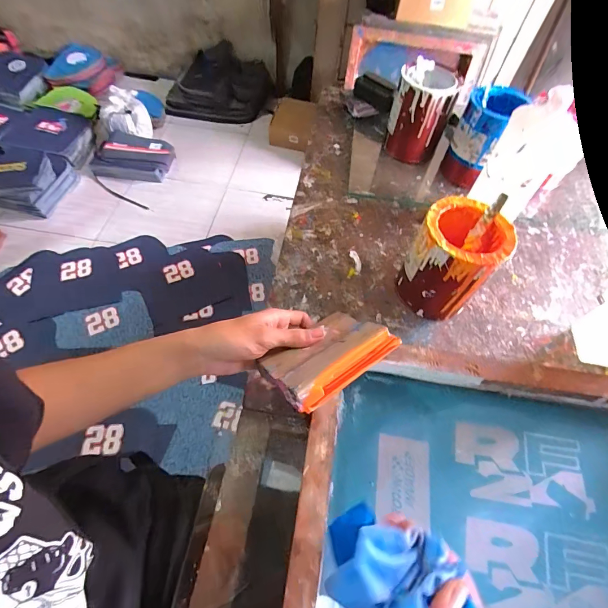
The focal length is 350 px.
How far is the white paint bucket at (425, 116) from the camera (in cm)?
69.2
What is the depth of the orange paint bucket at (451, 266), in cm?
50.0
